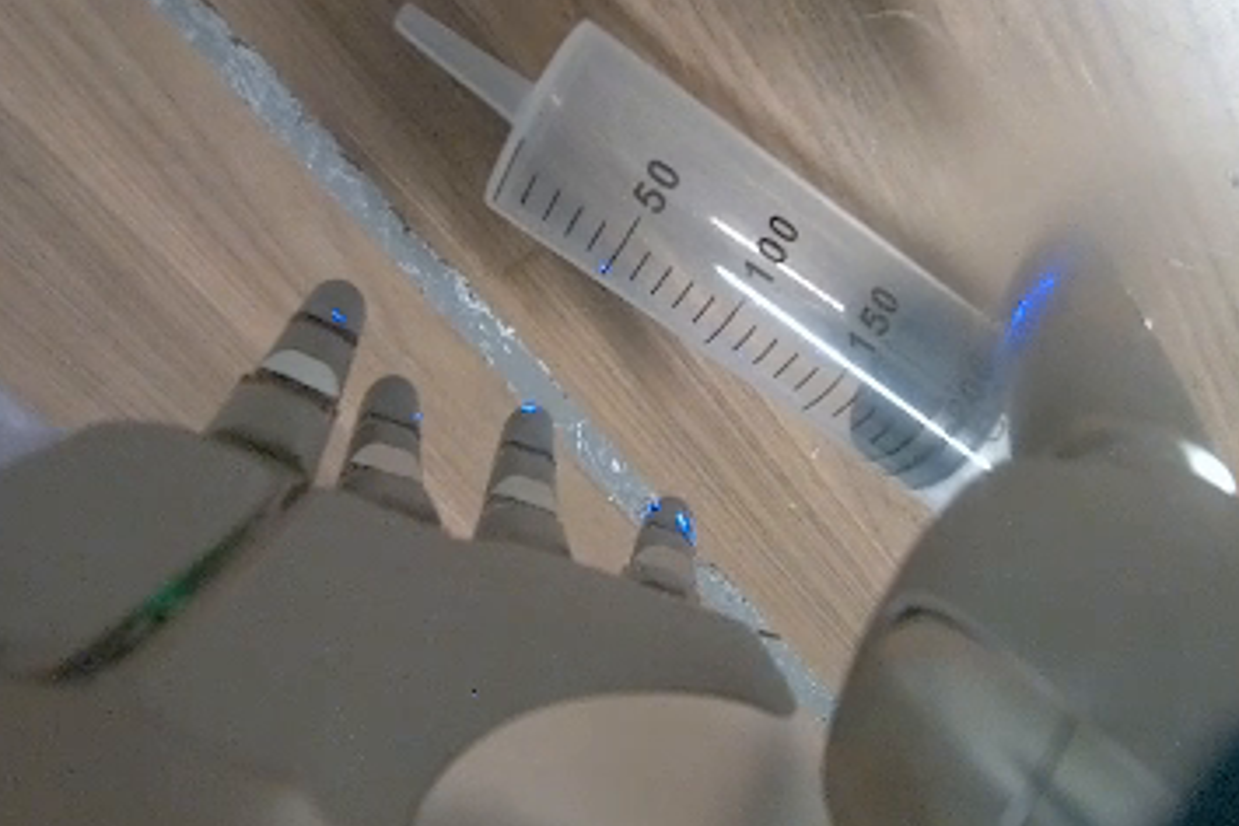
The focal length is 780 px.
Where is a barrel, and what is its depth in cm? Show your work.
Location: (750, 285)
Edges: (645, 310), (762, 153)
Size in the image = sqrt((762 - 645)^2 + (310 - 153)^2) = 196 px
Physical size: about 4.4 cm
Depth = focal length * physical size / size in the image = 780 * 4.4 / 196 = 17.5 cm
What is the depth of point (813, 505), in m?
0.288
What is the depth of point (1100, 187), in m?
0.193
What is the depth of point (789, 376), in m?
0.191
